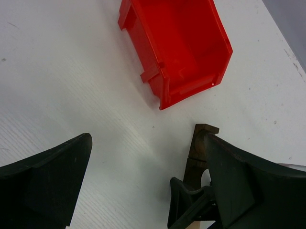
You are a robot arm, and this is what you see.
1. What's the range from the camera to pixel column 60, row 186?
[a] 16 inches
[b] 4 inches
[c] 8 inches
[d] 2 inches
b
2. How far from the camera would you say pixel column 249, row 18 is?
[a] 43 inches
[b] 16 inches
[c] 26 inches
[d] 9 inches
b
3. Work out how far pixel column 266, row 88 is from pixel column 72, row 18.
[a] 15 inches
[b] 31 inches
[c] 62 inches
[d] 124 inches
a
